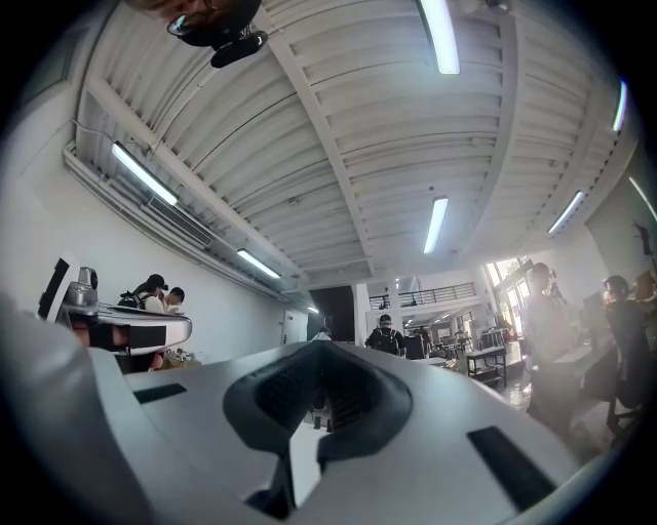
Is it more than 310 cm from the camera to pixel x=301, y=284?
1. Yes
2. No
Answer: 1
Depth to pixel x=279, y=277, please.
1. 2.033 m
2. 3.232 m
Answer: 2
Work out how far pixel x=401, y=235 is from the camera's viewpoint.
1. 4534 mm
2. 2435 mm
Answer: 2
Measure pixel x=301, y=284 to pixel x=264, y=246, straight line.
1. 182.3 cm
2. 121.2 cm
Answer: 1
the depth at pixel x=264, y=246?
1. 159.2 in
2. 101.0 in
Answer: 2
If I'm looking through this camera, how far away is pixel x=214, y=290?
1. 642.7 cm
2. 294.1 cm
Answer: 2
